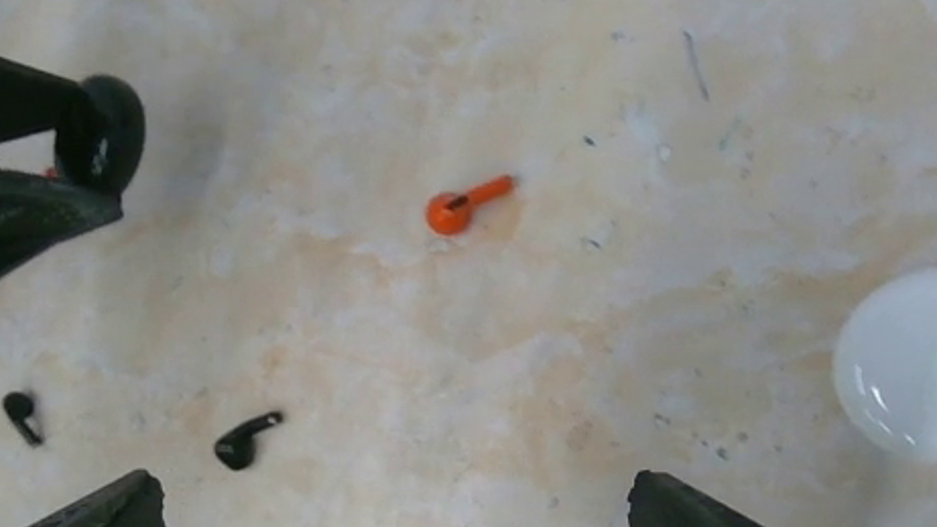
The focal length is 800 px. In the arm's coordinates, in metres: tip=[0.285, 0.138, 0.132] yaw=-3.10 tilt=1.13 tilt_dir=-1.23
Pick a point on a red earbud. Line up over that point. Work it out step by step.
Red earbud: at (466, 204)
Where the gripper would land: (605, 500)
Gap right in the picture ~ -0.040 m
Gap up in the picture ~ 0.099 m
Picture right, in the arm's axes = (cos(yaw), sin(yaw)) = (cos(-3.10), sin(-3.10)) = (-0.999, -0.042)
Picture up, in the arm's axes = (-sin(yaw), cos(yaw)) = (0.042, -0.999)
Move = gap right * picture right + gap up * picture up = -0.040 * (-0.999, -0.042) + 0.099 * (0.042, -0.999) = (0.044, -0.097) m
New position = tip + move = (0.285, 0.138) + (0.044, -0.097) = (0.329, 0.041) m
Distance to move = sqrt(0.044**2 + (-0.097)**2) = 0.107 m
Lined up already (within 0.02 m)? 0.107 >= 0.02, so no
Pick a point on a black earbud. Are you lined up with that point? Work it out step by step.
Black earbud: at (246, 440)
Where the gripper would land: (605, 500)
Gap right in the picture ~ -0.148 m
Gap up in the picture ~ 0.024 m
Picture right, in the arm's axes = (cos(yaw), sin(yaw)) = (cos(-3.10), sin(-3.10)) = (-0.999, -0.042)
Picture up, in the arm's axes = (-sin(yaw), cos(yaw)) = (0.042, -0.999)
Move = gap right * picture right + gap up * picture up = -0.148 * (-0.999, -0.042) + 0.024 * (0.042, -0.999) = (0.149, -0.018) m
New position = tip + move = (0.285, 0.138) + (0.149, -0.018) = (0.434, 0.120) m
Distance to move = sqrt(0.149**2 + (-0.018)**2) = 0.150 m
Lined up (within 0.02 m)? 0.150 >= 0.02, so no
